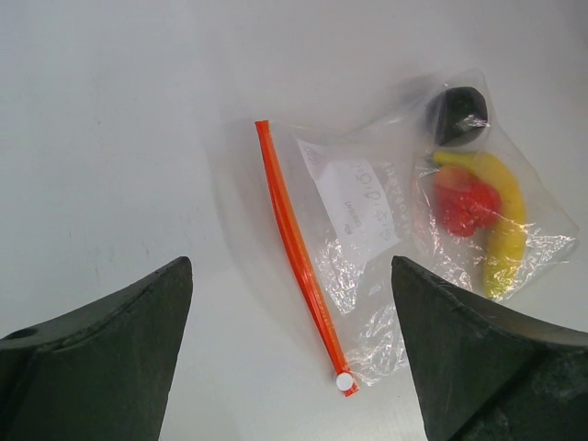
Operator: Estimate depth: pixel [551, 208]. In centimeters, please. Round it.
Robot: 39
Operator: Along the viewing direction, how far away is the dark ball at pixel [457, 114]? In centimeters, please. Round it.
Robot: 36
Operator: depth of the zip-top bag at pixel [367, 230]
In centimeters, please. Round it.
Robot: 30
Operator: Where along the depth axis is the red fruit at pixel [464, 204], counting from the camera? In centimeters, please. Round it.
Robot: 34
Operator: Between the yellow banana at pixel [505, 220] and pixel [293, 217], which is further from where the shot was taken?
Robot: yellow banana at pixel [505, 220]
Operator: Would pixel [173, 208] be more than 87 cm from the camera in this shot?
Robot: Nope
Operator: In this picture, how far from the camera is pixel [27, 105]? In centimeters, please. Round it.
Robot: 38
Operator: What depth would a depth sensor at the camera report for pixel [198, 147]? In centimeters, please. Round it.
Robot: 38
